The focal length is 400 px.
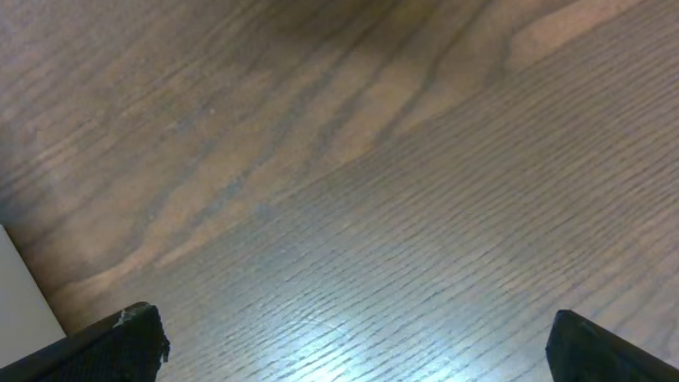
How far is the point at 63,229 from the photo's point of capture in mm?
232

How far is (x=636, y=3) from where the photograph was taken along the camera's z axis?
0.198m

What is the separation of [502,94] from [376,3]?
0.266 feet

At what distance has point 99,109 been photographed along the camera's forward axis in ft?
0.735

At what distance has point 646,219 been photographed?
8.20 inches

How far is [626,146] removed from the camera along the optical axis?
20.5cm

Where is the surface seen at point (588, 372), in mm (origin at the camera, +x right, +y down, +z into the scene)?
(50, 37, 79)

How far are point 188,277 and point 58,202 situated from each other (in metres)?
0.086

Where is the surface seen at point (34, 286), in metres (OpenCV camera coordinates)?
(-0.176, 0.055, 0.233)

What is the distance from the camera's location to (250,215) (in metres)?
0.223

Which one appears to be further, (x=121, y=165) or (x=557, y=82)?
(x=121, y=165)

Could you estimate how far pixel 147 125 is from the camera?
0.731ft

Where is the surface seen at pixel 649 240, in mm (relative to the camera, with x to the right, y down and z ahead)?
(167, 27, 209)

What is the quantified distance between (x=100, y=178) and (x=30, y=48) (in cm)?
8.0

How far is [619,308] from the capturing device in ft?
0.701

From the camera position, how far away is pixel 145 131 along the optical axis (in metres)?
0.223

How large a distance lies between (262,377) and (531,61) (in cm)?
22.9

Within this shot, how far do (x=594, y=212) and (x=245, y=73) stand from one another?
0.201 meters

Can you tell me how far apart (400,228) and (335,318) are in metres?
0.063
